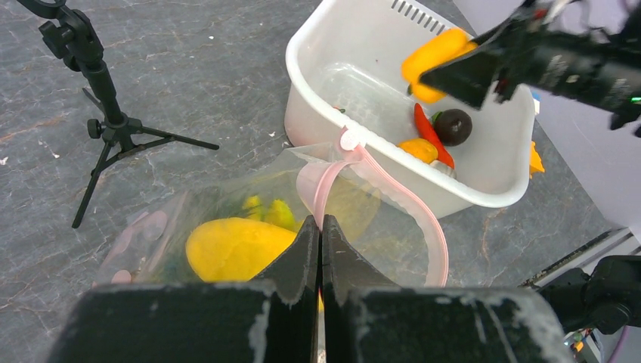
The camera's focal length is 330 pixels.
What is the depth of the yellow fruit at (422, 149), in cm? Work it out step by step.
True span ≈ 5.2 cm
Edge pixels: (407, 141), (437, 157)
Apparent span = √((437 - 407)² + (157 - 141)²) = 34 px
Distance = focal length × true span / apparent span = 330 × 5.2 / 34 = 50.5 cm
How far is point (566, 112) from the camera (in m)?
0.697
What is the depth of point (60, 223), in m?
0.357
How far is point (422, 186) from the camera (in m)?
0.378
